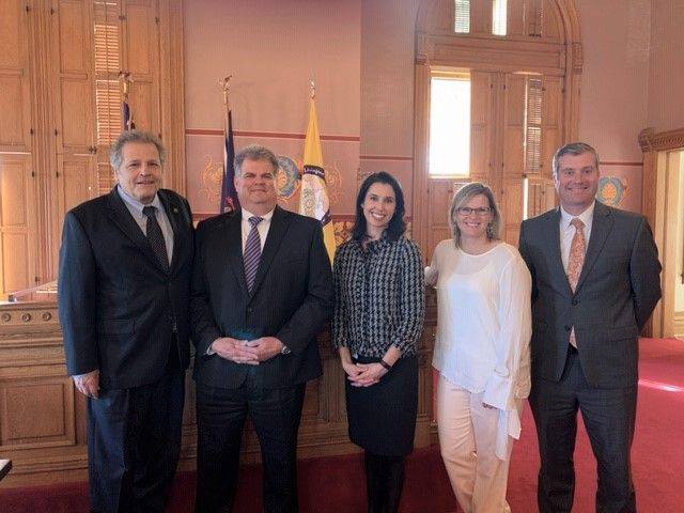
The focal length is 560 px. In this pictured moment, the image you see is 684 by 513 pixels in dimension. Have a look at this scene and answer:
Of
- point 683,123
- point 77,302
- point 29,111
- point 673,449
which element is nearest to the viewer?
point 77,302

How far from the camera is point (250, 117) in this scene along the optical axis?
5348 mm

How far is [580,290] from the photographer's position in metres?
2.20

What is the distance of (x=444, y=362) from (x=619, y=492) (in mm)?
857

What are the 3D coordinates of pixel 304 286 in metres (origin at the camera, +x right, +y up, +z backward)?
(-0.15, -0.12, -2.22)

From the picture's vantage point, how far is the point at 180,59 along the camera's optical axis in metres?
5.16

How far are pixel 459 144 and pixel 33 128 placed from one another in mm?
4589

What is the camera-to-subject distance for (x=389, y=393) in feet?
7.26

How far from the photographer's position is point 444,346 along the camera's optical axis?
2303 millimetres

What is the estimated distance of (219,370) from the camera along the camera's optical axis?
7.00 feet

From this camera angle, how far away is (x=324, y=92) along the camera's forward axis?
546cm

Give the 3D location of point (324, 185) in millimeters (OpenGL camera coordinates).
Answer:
(-161, 650, -5152)

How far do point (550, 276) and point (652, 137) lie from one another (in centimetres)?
563

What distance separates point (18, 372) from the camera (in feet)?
7.89

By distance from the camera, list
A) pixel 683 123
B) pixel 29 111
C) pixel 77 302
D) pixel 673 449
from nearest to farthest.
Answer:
pixel 77 302 < pixel 673 449 < pixel 29 111 < pixel 683 123

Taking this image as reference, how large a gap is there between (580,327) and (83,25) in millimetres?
5004

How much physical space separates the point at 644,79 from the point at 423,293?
6.35m

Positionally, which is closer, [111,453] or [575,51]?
[111,453]

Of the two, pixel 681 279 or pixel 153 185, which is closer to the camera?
pixel 153 185

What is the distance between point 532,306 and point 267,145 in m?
3.71

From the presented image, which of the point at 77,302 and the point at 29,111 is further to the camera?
the point at 29,111

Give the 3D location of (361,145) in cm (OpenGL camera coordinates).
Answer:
(21, 120, -612)

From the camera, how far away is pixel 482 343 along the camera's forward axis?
2.16m
